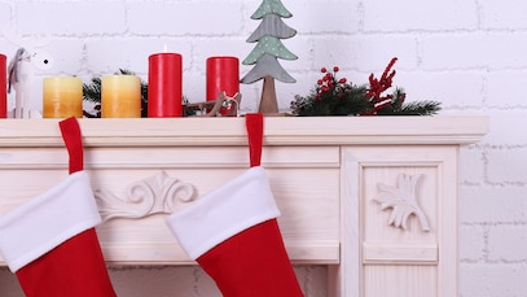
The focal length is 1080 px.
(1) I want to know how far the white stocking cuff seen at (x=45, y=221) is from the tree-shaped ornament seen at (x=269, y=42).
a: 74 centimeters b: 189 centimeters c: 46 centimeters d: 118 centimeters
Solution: c: 46 centimeters
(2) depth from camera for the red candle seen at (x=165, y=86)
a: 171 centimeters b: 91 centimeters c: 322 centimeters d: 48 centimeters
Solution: a: 171 centimeters
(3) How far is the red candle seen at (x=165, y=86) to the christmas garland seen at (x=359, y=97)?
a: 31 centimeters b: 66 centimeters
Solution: a: 31 centimeters
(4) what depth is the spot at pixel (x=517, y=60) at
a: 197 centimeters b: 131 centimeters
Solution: a: 197 centimeters
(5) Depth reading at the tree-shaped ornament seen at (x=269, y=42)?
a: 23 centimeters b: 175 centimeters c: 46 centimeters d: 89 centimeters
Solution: b: 175 centimeters
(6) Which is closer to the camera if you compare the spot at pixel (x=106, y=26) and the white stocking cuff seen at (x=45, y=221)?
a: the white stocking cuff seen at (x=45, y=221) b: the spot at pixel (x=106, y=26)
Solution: a: the white stocking cuff seen at (x=45, y=221)
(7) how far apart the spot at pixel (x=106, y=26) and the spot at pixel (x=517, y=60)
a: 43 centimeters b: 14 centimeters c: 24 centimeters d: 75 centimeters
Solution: d: 75 centimeters
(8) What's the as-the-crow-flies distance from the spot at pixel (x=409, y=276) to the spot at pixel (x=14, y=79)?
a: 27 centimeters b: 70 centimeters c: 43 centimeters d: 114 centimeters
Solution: b: 70 centimeters
